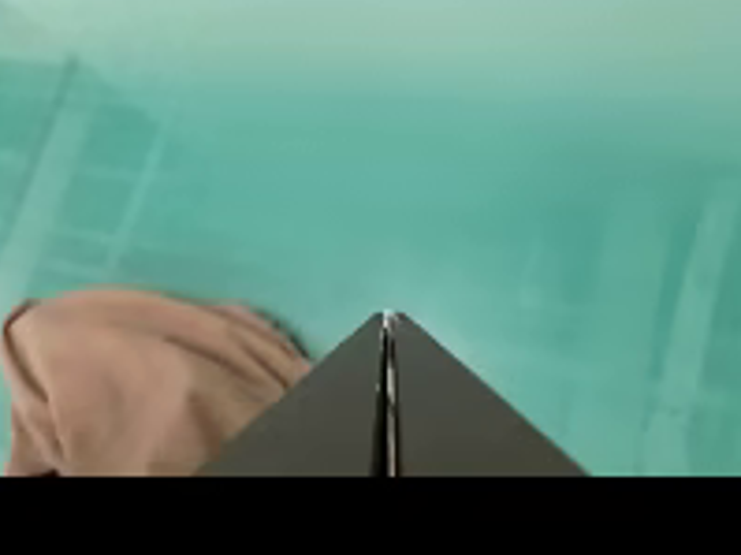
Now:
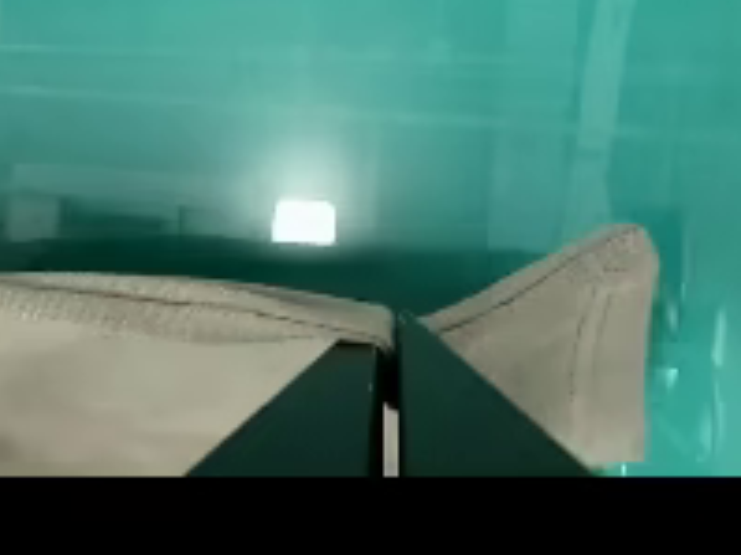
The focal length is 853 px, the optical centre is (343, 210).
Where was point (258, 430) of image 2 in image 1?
on the gripper
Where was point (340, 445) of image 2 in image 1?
on the gripper
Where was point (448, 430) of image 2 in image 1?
on the gripper
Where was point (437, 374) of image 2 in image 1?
on the gripper
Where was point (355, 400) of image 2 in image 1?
on the gripper
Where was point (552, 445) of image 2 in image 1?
on the gripper
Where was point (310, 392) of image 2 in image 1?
on the gripper
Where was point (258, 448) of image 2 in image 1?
on the gripper
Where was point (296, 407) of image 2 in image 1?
on the gripper
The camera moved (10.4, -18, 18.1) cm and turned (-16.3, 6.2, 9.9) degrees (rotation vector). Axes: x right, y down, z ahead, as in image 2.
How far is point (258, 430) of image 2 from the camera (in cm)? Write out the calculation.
Match in image 1: it moves with the camera, so can't triangulate
Estimated depth ≈ 11.5 cm
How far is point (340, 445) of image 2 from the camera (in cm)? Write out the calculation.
Match in image 1: it moves with the camera, so can't triangulate
Estimated depth ≈ 11.2 cm
